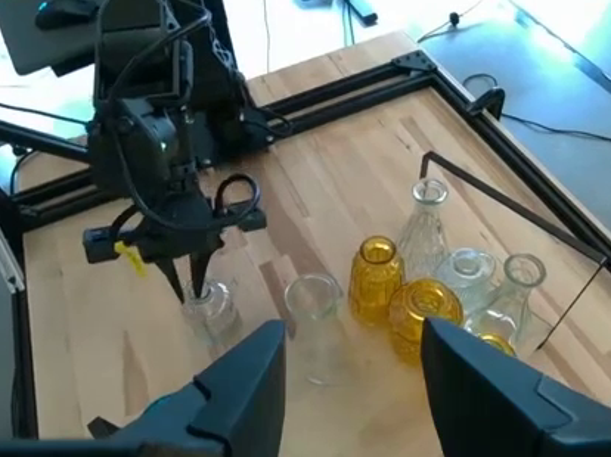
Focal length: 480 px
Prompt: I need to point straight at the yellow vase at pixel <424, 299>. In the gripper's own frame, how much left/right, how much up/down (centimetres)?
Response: Right: 9.8 centimetres and down: 14.5 centimetres.

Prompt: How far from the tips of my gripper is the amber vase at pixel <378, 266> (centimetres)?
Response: Roughly 37.1 centimetres.

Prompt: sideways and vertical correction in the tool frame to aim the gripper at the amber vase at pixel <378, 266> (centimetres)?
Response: Right: 5.6 centimetres and down: 12.0 centimetres.

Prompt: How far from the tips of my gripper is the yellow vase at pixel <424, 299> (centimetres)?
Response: Roughly 36.5 centimetres.

